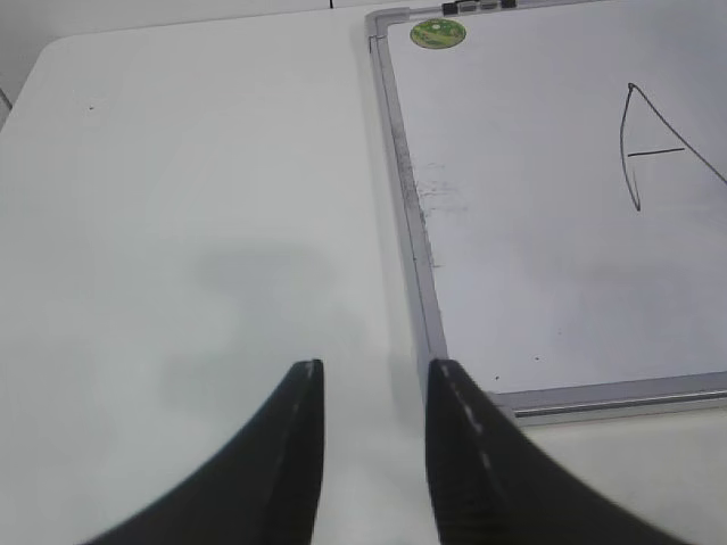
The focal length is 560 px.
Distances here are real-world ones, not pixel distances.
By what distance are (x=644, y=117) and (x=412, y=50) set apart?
217mm

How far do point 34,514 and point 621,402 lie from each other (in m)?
0.323

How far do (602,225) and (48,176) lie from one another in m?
0.439

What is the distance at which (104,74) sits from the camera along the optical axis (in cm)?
56.0

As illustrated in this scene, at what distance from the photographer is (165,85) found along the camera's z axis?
0.541 meters

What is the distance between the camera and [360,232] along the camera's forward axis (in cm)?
40.9

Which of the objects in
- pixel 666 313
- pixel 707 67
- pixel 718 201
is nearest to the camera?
pixel 666 313

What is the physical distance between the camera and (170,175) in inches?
18.17

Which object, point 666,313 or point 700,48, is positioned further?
point 700,48

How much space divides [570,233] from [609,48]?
9.20 inches

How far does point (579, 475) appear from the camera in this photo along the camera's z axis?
30.1cm

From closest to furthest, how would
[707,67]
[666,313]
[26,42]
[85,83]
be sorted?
1. [666,313]
2. [707,67]
3. [85,83]
4. [26,42]

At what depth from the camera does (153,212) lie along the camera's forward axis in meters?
0.436

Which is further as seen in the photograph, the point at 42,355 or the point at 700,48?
the point at 700,48

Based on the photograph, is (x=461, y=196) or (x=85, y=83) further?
(x=85, y=83)

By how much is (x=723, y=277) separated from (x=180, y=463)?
34.6 centimetres

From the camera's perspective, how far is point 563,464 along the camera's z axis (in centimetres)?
30.5

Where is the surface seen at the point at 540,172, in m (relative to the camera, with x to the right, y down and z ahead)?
(0.134, -0.076, 0.422)

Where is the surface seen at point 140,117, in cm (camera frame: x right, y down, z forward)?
(-20.4, -14.2, 51.2)

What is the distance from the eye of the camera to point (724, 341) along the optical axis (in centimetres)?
33.1

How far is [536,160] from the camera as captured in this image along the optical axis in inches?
16.91

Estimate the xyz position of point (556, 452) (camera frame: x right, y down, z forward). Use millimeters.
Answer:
(105, 97, 309)

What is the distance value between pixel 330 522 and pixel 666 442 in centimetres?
18.4
